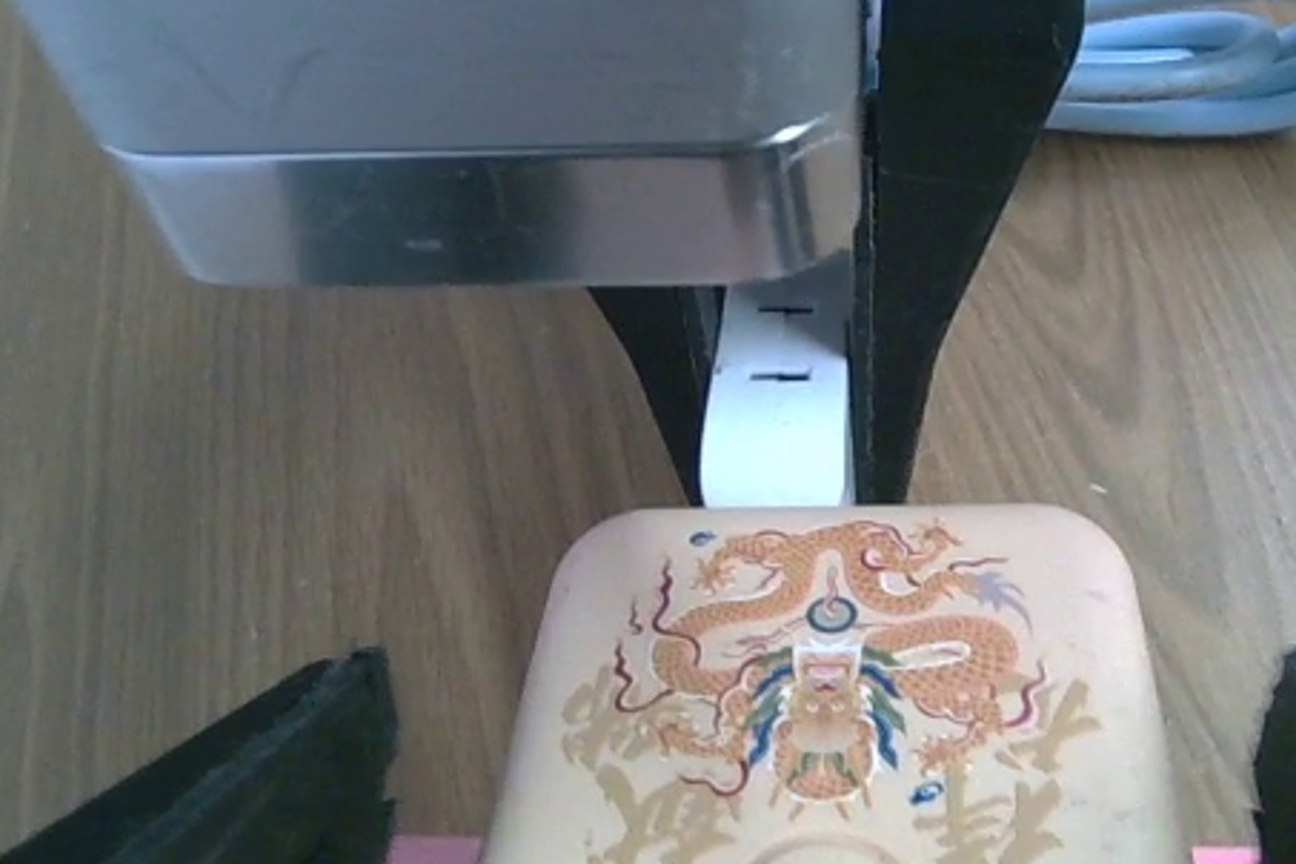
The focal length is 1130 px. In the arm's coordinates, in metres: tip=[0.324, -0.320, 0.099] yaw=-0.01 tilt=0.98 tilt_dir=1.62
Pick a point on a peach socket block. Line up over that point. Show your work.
Peach socket block: pixel (816, 771)
Where the gripper would land: (820, 726)
Offset right in the image: about 0.000 m
Offset up in the image: about -0.004 m
Image right, in the arm's axes = (cos(yaw), sin(yaw)) = (cos(-0.01), sin(-0.01)) = (1.000, -0.010)
Image up, in the arm's axes = (-sin(yaw), cos(yaw)) = (0.010, 1.000)
Move = offset right * image right + offset up * image up = 0.000 * (1.000, -0.010) + (-0.004) * (0.010, 1.000) = (0.000, -0.004) m
New position = tip + move = (0.324, -0.320) + (0.000, -0.004) = (0.324, -0.324) m
Length of the move = sqrt(0.000^2 + (-0.004)^2) = 0.004 m
Lined up to begin with (within 0.02 m)? 0.004 < 0.02, so yes
